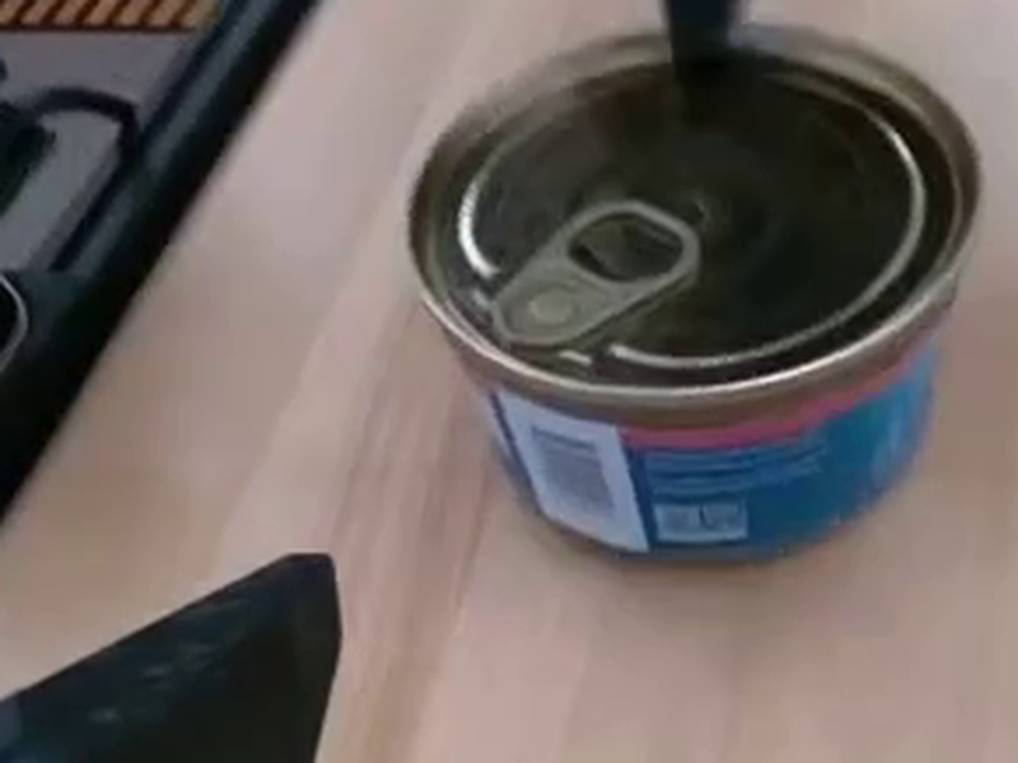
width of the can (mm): 74
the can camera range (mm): 166
